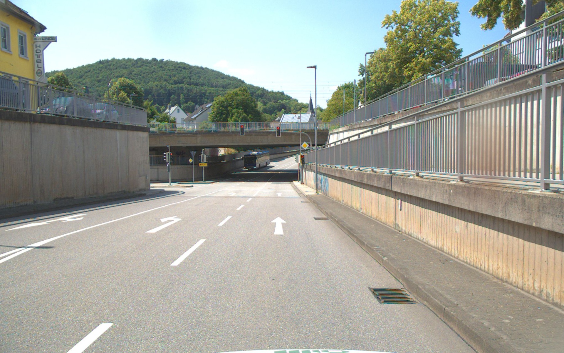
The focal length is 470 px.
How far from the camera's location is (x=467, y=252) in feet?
23.9

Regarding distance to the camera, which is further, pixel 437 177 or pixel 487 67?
pixel 487 67

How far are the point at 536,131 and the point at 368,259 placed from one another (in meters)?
3.83

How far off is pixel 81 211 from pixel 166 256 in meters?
10.6

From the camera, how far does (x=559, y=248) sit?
491cm

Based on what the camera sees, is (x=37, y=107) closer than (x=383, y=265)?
No

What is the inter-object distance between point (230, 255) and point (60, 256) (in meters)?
3.03

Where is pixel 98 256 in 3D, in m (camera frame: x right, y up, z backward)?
(-3.34, -1.40, -8.45)

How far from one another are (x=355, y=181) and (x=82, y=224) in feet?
31.2

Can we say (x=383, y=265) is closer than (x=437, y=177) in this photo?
Yes

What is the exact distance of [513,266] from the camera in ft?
19.3

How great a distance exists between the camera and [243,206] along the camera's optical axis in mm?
21432

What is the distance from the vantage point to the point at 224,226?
43.9 feet

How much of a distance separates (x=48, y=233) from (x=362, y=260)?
25.4ft

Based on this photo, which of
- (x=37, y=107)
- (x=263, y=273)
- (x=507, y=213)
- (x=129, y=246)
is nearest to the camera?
(x=507, y=213)

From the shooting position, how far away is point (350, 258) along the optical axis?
854cm

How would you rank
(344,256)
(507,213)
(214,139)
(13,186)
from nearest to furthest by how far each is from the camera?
(507,213) → (344,256) → (13,186) → (214,139)

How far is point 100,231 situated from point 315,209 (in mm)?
10304

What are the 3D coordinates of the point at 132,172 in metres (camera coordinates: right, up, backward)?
(-10.29, 0.05, -31.58)

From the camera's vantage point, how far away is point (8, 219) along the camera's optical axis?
14784 millimetres

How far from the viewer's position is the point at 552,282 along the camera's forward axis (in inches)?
199

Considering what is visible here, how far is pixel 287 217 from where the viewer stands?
54.5 ft

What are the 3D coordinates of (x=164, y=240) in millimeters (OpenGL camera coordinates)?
(-2728, -1411, -10586)
